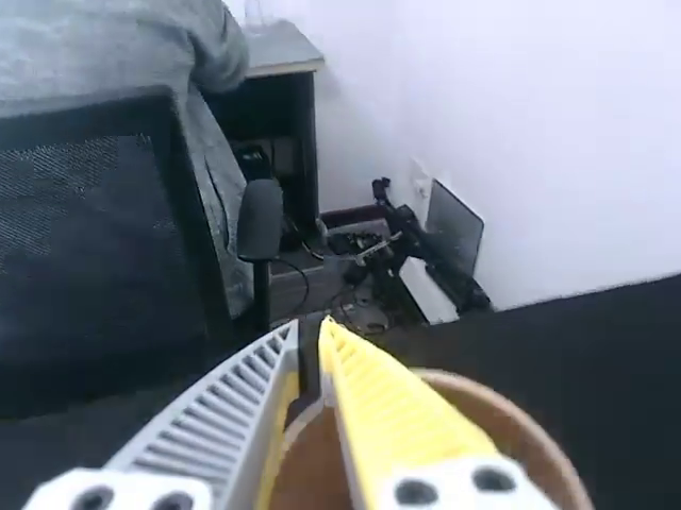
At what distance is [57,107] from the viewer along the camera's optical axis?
15.86 inches

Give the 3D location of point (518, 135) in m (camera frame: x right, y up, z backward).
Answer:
(0.364, 0.219, -0.931)

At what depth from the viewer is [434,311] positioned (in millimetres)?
1191

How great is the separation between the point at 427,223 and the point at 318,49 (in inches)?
21.97

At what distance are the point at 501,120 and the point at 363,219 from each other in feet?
2.136

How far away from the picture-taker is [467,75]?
40.86 inches

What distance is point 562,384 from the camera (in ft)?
1.354

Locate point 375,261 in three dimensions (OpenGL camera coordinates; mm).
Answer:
(132, -35, -1386)

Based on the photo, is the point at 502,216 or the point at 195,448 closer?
the point at 195,448

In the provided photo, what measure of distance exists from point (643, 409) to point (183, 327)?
52.3 centimetres

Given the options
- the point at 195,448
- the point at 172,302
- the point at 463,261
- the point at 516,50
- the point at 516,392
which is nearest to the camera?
the point at 195,448

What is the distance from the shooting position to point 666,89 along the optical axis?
64.3 cm

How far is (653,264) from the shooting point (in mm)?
722

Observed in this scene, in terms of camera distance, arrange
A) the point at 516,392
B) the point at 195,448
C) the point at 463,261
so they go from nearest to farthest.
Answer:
1. the point at 195,448
2. the point at 516,392
3. the point at 463,261

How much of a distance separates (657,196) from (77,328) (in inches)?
31.69

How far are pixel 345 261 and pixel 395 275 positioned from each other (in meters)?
0.202

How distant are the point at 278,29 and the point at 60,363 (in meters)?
1.055

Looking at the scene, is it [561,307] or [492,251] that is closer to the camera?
[561,307]

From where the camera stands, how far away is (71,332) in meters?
0.601

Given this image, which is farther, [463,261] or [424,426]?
[463,261]

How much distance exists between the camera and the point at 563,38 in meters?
0.783

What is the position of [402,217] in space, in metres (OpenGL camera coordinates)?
(0.211, 0.092, -1.379)

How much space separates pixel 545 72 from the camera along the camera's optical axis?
0.836 m
